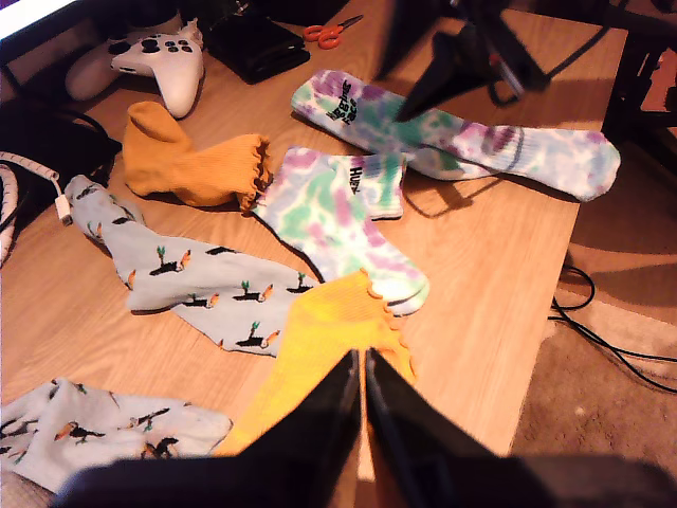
Out of the white game controller at pixel 149,59 and the spot at pixel 651,252, which one is the farther away?

The spot at pixel 651,252

Check if the spot at pixel 106,164 is closer to camera than the yellow sock at pixel 316,354. (yes/no)

No

depth from camera for the spot at pixel 18,247
Measure in cm.

41.9 cm

I want to know how far the spot at pixel 530,227 is from the camera. Measure in cm.

41.2 cm

Let me know the depth of the desk at pixel 508,275. Measure in cm.

38.2 cm

How far are the white game controller at pixel 149,59 and the yellow sock at pixel 316,354 from each other (cm)?

39.8 cm

